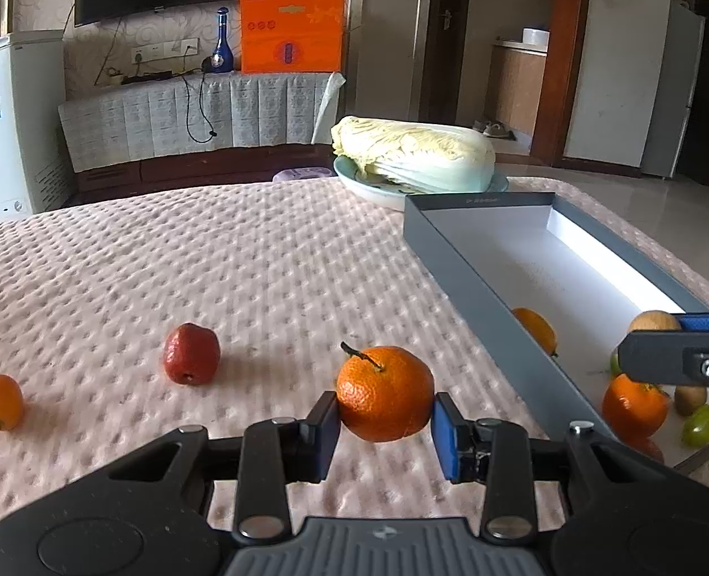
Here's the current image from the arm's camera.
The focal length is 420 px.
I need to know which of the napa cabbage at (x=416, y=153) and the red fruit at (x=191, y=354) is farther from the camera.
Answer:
napa cabbage
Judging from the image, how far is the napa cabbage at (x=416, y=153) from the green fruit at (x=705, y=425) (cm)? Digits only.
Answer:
37.4
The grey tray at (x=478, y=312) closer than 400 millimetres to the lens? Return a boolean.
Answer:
true
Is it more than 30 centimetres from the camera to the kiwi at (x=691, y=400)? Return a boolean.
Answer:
false
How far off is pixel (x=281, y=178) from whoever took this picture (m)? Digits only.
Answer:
1.642
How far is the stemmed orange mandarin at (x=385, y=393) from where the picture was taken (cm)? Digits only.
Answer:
13.9
